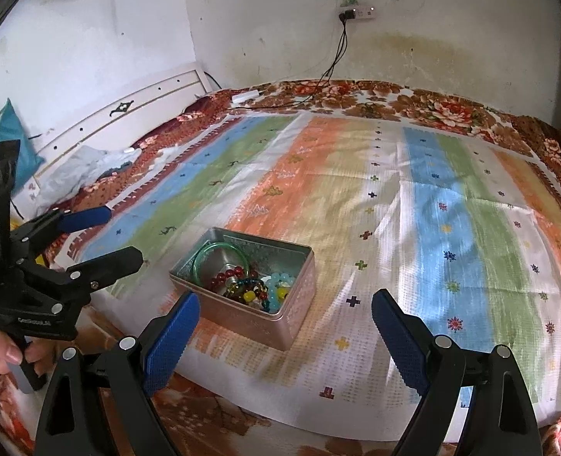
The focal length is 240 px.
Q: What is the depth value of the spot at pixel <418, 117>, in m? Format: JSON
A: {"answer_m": 0.727}
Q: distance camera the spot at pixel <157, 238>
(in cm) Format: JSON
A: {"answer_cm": 39.2}
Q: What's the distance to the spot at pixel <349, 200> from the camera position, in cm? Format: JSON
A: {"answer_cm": 40.8}
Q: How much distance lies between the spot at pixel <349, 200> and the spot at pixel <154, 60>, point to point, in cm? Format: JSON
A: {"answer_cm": 128.9}
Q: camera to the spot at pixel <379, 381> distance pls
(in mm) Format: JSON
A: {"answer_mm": 177}
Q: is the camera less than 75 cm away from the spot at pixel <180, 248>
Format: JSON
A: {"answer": true}
